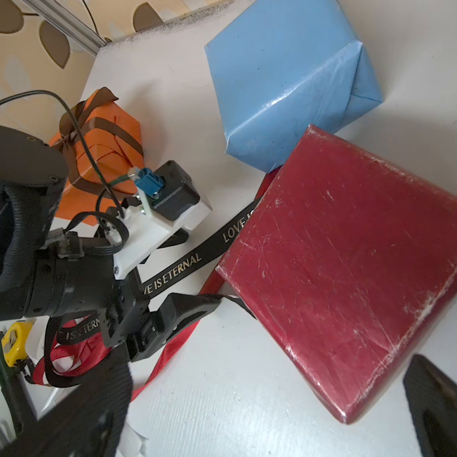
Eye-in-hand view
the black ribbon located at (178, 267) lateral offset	left 10.8cm
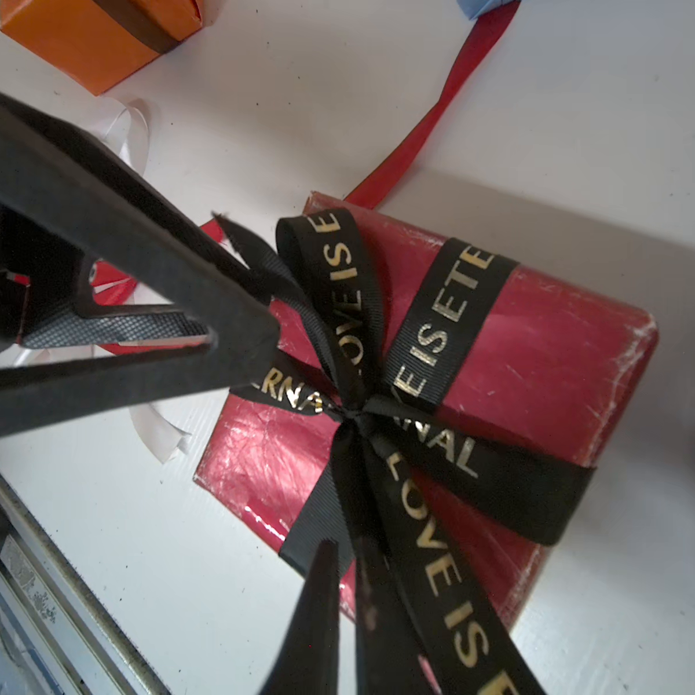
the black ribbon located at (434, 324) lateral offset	right 3.1cm
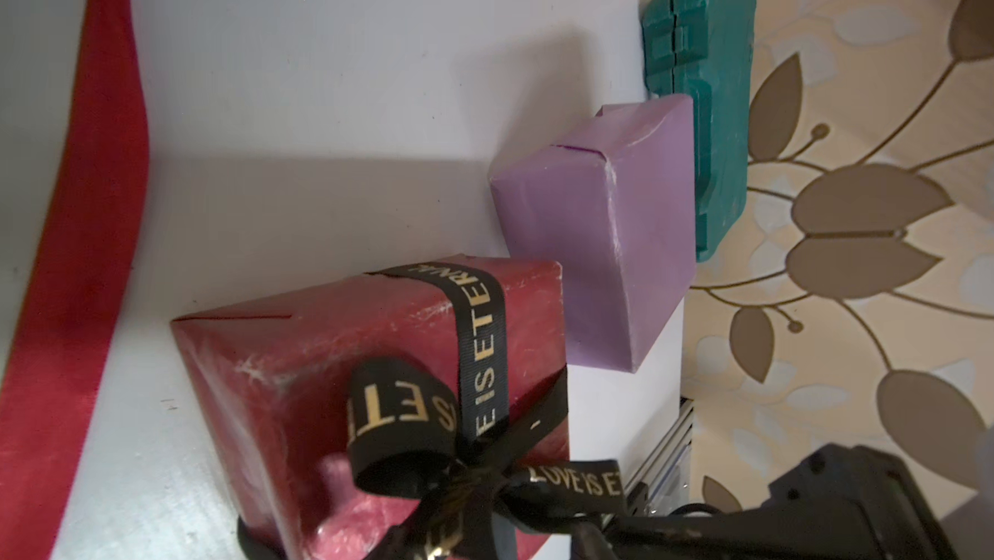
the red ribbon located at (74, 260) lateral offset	left 12.7cm
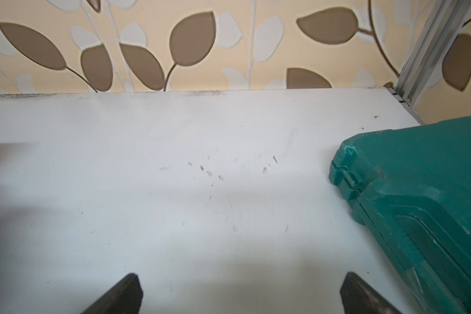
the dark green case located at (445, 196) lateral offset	right 16.4cm
